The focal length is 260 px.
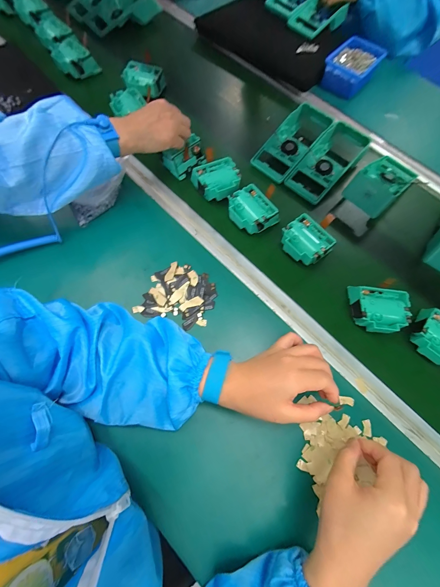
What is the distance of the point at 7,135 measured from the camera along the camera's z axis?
13.35 inches

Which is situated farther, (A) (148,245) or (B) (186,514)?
(A) (148,245)

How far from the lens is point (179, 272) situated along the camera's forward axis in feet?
1.40

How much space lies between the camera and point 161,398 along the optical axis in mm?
300

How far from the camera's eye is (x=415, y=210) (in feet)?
1.70

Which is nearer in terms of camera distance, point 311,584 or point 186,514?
point 311,584

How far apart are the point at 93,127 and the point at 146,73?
33.0 centimetres

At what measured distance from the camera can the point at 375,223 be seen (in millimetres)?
504

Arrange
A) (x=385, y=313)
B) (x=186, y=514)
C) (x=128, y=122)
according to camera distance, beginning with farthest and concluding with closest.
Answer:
(x=128, y=122), (x=385, y=313), (x=186, y=514)

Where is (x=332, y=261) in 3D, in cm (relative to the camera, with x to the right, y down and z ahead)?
(19.8, -5.5, 45.7)

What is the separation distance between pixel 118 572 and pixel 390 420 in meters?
0.36

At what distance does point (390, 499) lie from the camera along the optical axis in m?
0.23

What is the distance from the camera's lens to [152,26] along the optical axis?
0.74 meters

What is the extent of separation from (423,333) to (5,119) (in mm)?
635

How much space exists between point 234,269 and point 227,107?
54.6 centimetres

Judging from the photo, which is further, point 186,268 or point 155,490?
point 186,268

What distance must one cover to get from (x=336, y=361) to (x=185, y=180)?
429mm

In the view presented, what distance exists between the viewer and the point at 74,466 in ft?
0.80

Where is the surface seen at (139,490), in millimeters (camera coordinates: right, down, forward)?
(-99, 243, 314)

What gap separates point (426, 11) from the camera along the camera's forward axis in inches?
27.78

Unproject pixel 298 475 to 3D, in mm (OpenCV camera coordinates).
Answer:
(101, 234, 324)

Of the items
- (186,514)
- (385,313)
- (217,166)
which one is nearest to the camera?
(186,514)

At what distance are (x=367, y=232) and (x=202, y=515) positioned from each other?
0.53 metres
